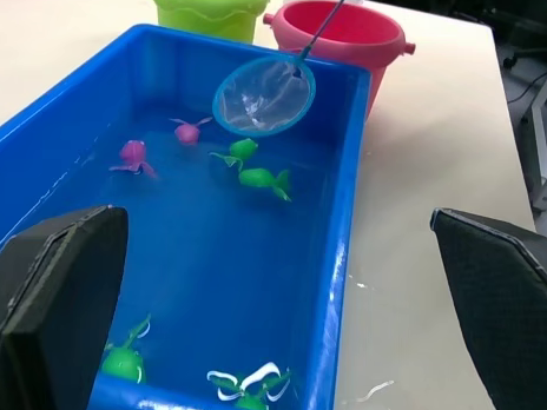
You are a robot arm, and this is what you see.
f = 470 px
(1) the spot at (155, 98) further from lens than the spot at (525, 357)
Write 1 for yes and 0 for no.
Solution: 1
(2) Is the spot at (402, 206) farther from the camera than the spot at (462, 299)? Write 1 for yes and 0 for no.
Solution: 1
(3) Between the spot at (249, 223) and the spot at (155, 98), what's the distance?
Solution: about 16.1 cm
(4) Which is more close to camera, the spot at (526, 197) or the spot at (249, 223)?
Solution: the spot at (249, 223)
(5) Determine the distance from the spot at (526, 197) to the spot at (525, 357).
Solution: about 37.5 cm
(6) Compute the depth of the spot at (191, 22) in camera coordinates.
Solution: about 41.3 cm
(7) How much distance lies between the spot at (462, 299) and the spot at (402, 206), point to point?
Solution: about 27.3 cm
